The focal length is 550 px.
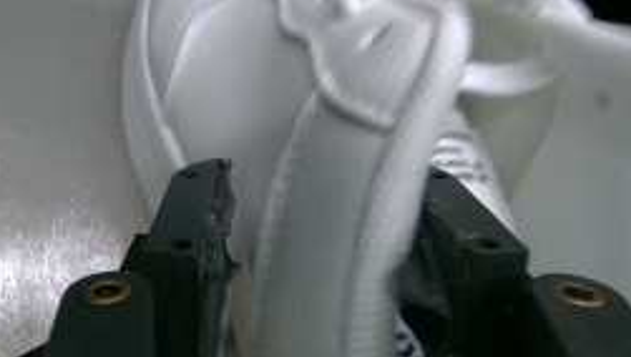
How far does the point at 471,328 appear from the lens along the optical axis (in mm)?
78

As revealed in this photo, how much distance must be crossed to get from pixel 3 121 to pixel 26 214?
35 mm

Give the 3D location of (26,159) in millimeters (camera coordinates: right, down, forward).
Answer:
(-89, -6, 160)

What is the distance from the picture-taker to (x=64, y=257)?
148 millimetres

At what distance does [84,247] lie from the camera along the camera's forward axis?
15.2 cm

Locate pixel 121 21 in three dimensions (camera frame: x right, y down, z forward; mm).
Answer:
(-76, -62, 207)

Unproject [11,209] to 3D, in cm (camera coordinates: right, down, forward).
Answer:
(-8.8, 0.9, 14.9)

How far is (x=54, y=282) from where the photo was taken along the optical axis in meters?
0.144

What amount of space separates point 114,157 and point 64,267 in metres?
0.042

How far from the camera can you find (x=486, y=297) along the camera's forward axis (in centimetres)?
7.8

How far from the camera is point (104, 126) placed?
0.178m

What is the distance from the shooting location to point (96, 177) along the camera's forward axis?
16.6 centimetres

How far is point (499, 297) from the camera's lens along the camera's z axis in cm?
7.8

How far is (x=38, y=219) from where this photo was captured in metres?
0.151
